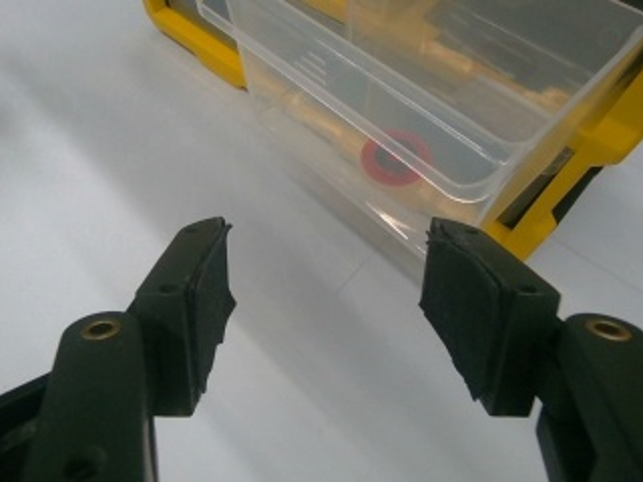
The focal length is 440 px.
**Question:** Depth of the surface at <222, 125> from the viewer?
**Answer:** ~36.2cm

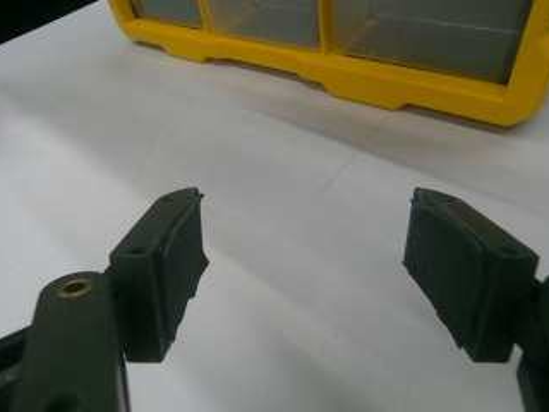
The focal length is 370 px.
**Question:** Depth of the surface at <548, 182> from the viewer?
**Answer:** ~18.6cm

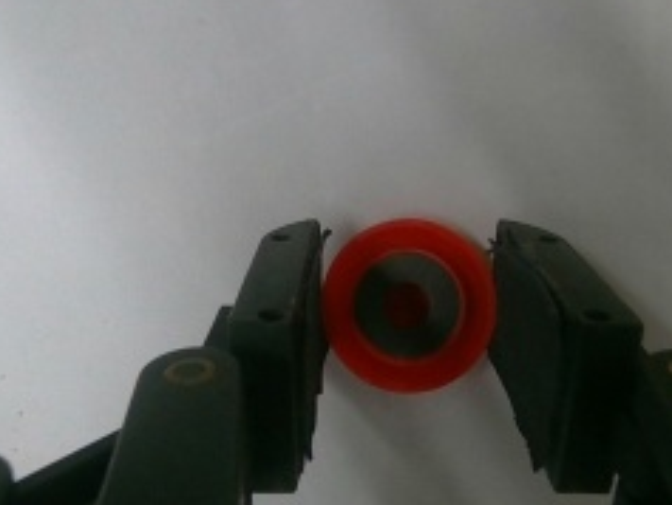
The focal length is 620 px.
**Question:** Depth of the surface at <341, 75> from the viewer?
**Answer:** ~11.4cm

